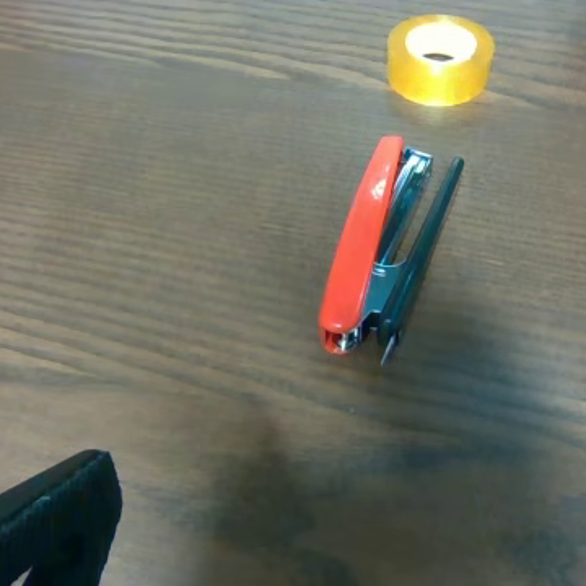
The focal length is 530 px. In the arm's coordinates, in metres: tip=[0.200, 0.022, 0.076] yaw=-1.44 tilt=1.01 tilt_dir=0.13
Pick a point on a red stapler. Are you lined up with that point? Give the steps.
Red stapler: pixel (373, 287)
Going straight down, the gripper lands at: (355, 542)
Offset right in the picture ≈ 0.006 m
Offset up in the picture ≈ 0.084 m
Picture right, in the arm's axes = (cos(yaw), sin(yaw)) = (cos(-1.44), sin(-1.44)) = (0.130, -0.991)
Picture up, in the arm's axes = (-sin(yaw), cos(yaw)) = (0.991, 0.130)
Move = offset right * picture right + offset up * picture up = 0.006 * (0.130, -0.991) + 0.084 * (0.991, 0.130) = (0.084, 0.005) m
New position = tip + move = (0.200, 0.022) + (0.084, 0.005) = (0.284, 0.027) m
Length of the move = sqrt(0.084^2 + 0.005^2) = 0.084 m
Lined up (within 0.02 m)? 0.084 >= 0.02, so no
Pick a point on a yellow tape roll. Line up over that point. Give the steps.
Yellow tape roll: pixel (441, 46)
Going straight down, the gripper lands at: (355, 542)
Offset right in the picture ≈ 0.044 m
Offset up in the picture ≈ 0.240 m
Picture right, in the arm's axes = (cos(yaw), sin(yaw)) = (cos(-1.44), sin(-1.44)) = (0.130, -0.991)
Picture up, in the arm's axes = (-sin(yaw), cos(yaw)) = (0.991, 0.130)
Move = offset right * picture right + offset up * picture up = 0.044 * (0.130, -0.991) + 0.240 * (0.991, 0.130) = (0.244, -0.012) m
New position = tip + move = (0.200, 0.022) + (0.244, -0.012) = (0.444, 0.010) m
Length of the move = sqrt(0.244^2 + (-0.012)^2) = 0.244 m
Already lined up (within 0.02 m)? 0.244 >= 0.02, so no
